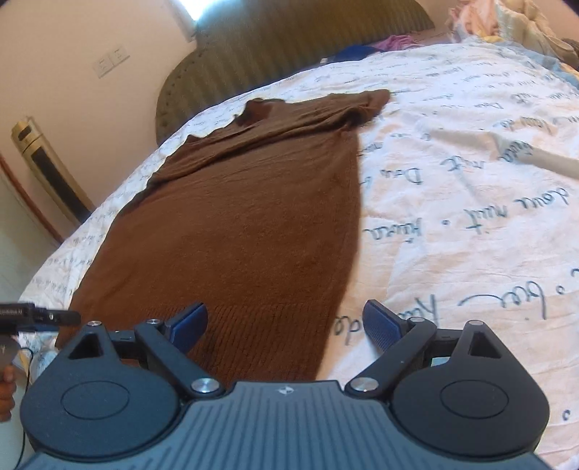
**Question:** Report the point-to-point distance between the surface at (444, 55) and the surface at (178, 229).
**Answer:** My estimate is 60.6 cm.

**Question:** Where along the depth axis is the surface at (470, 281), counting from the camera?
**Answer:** About 11.7 cm from the camera.

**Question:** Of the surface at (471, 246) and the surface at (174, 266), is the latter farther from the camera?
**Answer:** Yes

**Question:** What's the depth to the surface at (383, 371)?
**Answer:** Depth: 6.2 cm.

